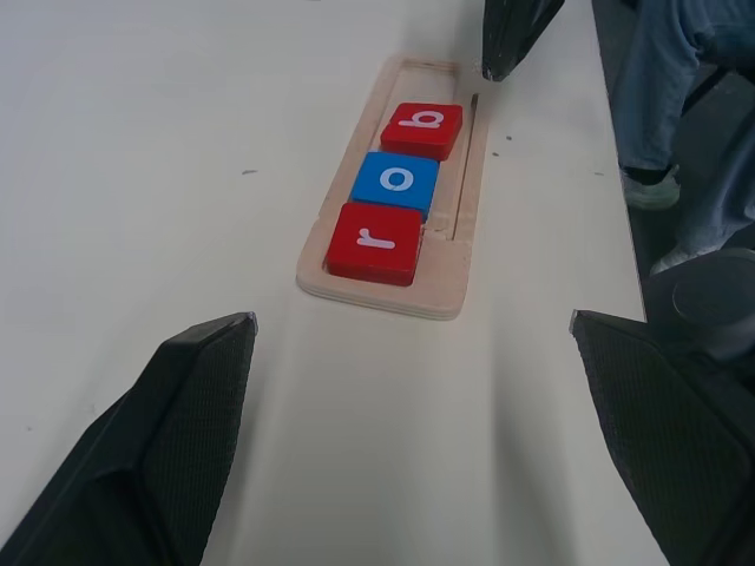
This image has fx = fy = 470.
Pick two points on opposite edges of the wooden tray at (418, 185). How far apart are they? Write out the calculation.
True span: about 6.5 cm
Opposite edges: (338, 171), (478, 197)
Span in pixels = sqrt((478 - 338)^2 + (197 - 171)^2) = 142 px
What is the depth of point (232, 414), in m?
0.09
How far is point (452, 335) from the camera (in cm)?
16.4
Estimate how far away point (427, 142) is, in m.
0.21
